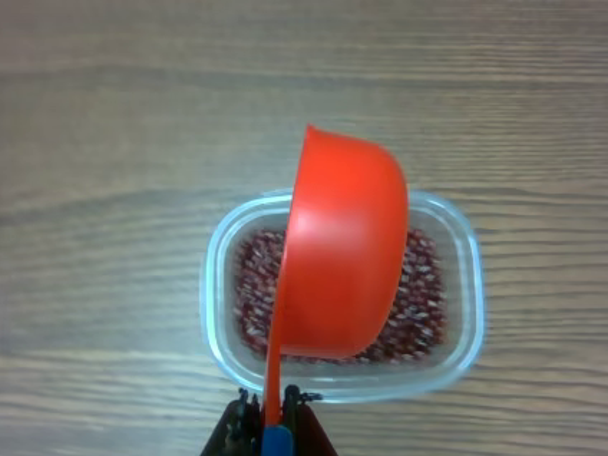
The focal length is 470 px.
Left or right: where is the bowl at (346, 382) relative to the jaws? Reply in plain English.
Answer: The answer is right.
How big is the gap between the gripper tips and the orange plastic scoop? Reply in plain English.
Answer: Approximately 0.038 m.
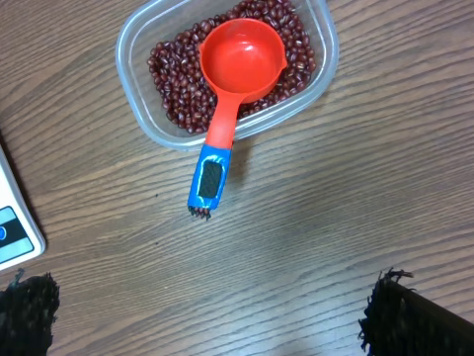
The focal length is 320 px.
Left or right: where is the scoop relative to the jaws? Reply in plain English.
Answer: The answer is right.
